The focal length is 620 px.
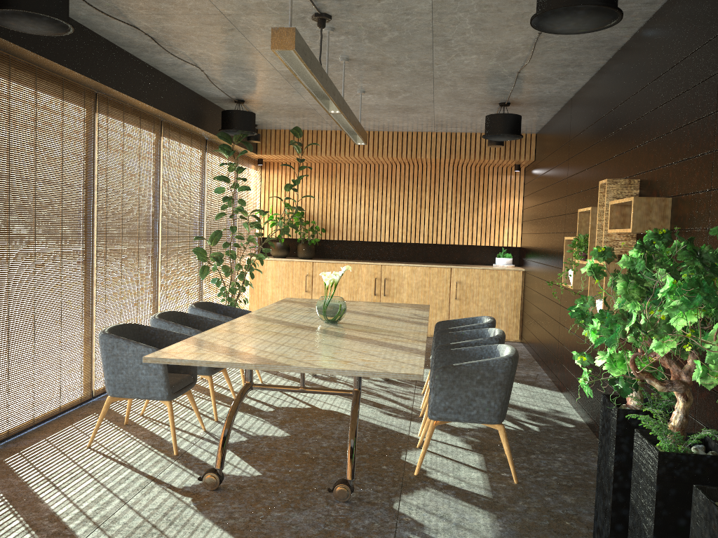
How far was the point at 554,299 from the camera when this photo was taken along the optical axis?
26.1ft

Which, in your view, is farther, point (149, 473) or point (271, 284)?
point (271, 284)

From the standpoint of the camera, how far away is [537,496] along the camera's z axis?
4325 mm

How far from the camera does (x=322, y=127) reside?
33.6 ft

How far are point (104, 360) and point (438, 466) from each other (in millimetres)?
2752

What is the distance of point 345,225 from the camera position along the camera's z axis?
11657mm

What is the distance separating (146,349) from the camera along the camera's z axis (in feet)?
15.7

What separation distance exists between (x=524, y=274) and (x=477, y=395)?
6.56 metres

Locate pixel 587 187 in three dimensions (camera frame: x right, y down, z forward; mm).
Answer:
(2370, -848, 6457)

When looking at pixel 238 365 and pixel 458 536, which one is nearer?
pixel 458 536

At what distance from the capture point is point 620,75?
5411 mm

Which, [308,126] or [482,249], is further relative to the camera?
[482,249]

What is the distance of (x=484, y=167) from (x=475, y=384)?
7461mm

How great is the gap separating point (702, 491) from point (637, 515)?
0.69 m

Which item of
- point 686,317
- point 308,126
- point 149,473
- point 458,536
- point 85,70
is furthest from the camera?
point 308,126

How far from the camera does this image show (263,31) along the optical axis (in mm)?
5370

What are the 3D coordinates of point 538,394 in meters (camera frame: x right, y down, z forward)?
(2.07, 1.45, 7.19)

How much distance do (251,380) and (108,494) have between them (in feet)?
3.99

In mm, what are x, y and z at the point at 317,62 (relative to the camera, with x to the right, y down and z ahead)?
(-300, -1484, 4469)

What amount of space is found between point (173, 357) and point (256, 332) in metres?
1.17

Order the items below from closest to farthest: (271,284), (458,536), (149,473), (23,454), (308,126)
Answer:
(458,536), (149,473), (23,454), (308,126), (271,284)

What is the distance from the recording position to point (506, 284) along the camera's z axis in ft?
35.3

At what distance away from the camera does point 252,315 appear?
6.16 metres
